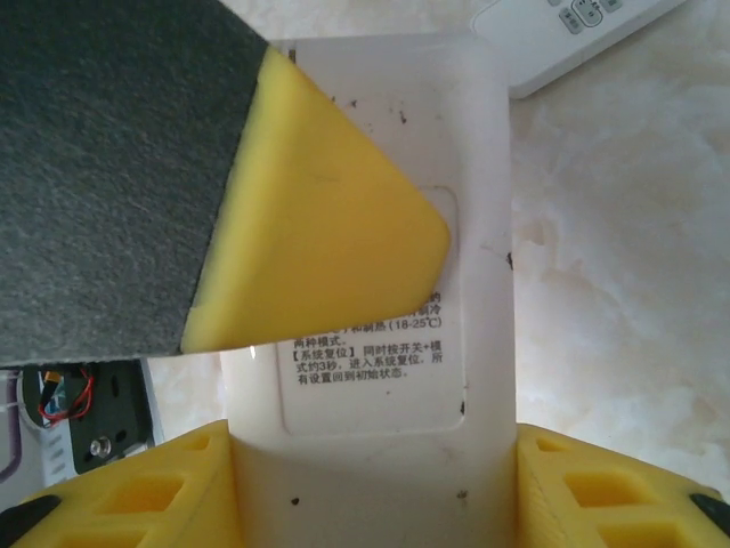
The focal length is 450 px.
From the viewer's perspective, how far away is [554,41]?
212 millimetres

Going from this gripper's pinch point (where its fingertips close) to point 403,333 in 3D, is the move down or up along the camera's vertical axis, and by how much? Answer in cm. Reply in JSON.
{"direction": "up", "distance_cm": 2.6}

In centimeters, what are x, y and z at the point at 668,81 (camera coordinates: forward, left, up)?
(20.0, -13.7, 8.9)

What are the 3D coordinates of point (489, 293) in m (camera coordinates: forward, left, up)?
(0.078, -0.022, -0.003)

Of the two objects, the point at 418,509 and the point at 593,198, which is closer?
the point at 418,509

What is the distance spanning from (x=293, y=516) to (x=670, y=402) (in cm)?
16.2

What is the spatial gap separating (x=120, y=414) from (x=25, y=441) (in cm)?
12.8

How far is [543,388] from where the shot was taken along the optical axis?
19.7 centimetres

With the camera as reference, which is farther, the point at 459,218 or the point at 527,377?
the point at 527,377

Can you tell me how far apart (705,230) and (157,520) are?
21.3 cm

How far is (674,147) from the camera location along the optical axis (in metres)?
0.193

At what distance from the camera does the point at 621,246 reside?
0.638ft

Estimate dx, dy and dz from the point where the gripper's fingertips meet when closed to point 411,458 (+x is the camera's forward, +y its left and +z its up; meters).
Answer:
(-0.014, -0.008, 0.003)

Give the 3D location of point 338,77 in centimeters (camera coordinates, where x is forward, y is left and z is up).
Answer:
(7.6, 0.5, 3.4)

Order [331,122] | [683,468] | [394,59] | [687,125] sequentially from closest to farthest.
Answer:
[331,122], [394,59], [683,468], [687,125]

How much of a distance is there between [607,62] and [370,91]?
195 millimetres

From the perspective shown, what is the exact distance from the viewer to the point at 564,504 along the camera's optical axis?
0.212 feet

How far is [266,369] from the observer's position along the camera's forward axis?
7.9 centimetres

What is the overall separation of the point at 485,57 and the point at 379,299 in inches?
1.81

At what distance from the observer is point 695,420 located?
0.557ft

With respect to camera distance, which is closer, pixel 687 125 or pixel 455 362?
pixel 455 362

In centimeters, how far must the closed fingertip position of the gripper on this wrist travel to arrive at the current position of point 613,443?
13.6

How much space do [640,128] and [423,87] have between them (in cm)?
17.4

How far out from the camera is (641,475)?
0.228 ft

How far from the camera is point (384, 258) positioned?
2.53 inches

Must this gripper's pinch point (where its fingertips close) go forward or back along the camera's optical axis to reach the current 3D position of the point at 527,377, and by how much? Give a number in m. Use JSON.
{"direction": "forward", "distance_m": 0.107}

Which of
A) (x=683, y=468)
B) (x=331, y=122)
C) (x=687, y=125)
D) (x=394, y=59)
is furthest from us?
(x=687, y=125)
